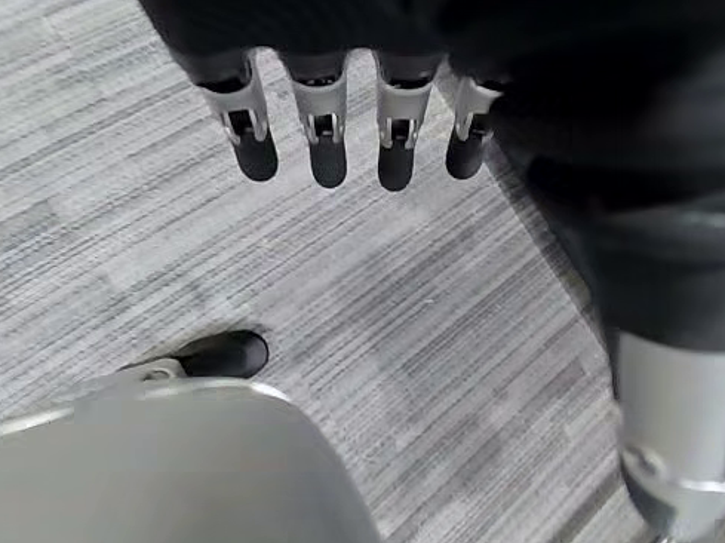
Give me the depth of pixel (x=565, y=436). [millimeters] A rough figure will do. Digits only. 719
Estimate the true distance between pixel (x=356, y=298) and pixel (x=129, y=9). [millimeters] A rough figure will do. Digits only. 476
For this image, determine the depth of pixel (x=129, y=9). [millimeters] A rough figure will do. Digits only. 628
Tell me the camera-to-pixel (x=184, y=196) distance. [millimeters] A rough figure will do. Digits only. 616
